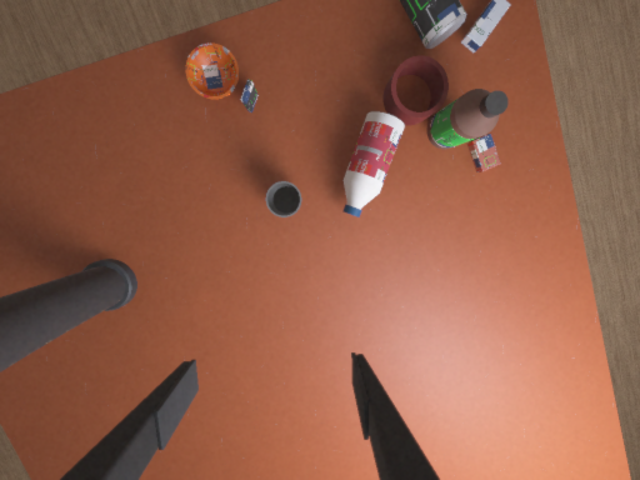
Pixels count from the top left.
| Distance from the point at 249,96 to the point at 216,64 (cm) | 9.3 centimeters |
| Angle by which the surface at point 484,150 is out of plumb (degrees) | 89 deg |
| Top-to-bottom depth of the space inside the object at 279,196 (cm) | 5.6 centimeters |
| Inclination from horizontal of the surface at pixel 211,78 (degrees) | 0 deg |
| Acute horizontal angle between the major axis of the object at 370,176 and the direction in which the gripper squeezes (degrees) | 68 deg |
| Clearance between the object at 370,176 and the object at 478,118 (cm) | 5.3 centimeters |
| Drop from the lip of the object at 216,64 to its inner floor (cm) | 2.2 centimeters |
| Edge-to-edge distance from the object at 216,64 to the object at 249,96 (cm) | 2.2 centimeters |
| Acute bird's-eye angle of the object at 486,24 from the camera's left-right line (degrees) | 55 deg |
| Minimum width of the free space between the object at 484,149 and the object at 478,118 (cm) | 1.3 centimeters |
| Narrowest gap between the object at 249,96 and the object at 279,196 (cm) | 12.8 centimeters |
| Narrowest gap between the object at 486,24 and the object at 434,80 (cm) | 7.9 centimeters |
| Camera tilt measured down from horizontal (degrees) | 82 deg |
